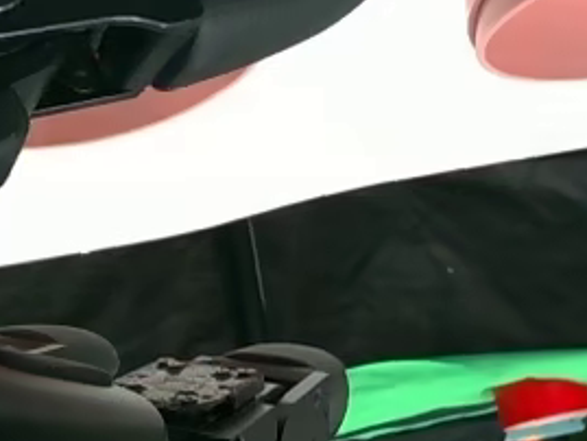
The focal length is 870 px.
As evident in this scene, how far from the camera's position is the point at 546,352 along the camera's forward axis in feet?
2.818

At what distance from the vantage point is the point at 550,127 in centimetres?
54.2

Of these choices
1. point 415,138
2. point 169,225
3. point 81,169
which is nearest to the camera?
point 81,169

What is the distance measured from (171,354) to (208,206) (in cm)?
30.7

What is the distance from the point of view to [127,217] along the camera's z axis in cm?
53.3

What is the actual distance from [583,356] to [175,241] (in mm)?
411

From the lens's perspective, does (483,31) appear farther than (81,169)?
No

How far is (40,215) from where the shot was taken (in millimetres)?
495

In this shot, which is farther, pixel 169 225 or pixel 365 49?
pixel 169 225

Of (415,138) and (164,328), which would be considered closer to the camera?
(415,138)

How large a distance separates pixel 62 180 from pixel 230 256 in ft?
1.302

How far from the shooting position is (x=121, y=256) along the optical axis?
831 millimetres

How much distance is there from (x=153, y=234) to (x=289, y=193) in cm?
9.9

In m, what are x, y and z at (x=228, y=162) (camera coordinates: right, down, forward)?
(-0.037, -0.033, 0.483)

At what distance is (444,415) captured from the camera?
1.158m

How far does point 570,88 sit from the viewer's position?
1.591 feet

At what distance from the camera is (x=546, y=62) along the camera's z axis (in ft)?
0.950

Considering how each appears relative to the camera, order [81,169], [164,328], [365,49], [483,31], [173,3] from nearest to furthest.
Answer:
1. [173,3]
2. [483,31]
3. [365,49]
4. [81,169]
5. [164,328]

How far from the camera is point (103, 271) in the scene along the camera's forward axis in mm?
826

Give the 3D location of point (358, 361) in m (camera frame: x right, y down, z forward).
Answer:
(0.060, 0.134, 0.838)

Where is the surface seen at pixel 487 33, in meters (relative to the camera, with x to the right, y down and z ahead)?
(0.052, -0.051, 0.240)

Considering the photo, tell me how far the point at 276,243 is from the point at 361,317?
0.358 feet

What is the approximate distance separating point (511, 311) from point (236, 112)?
0.523 m
